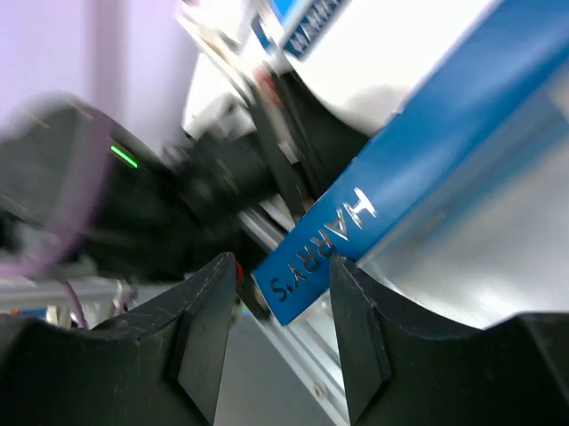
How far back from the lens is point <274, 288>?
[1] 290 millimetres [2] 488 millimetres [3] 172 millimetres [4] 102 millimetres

3

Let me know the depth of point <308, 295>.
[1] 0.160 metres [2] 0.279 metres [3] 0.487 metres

1

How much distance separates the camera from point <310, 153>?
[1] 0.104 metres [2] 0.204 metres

2

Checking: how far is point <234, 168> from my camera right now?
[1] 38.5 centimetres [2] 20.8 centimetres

2

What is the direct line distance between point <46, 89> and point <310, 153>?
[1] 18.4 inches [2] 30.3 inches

1

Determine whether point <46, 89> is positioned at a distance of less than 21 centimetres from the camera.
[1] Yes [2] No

2

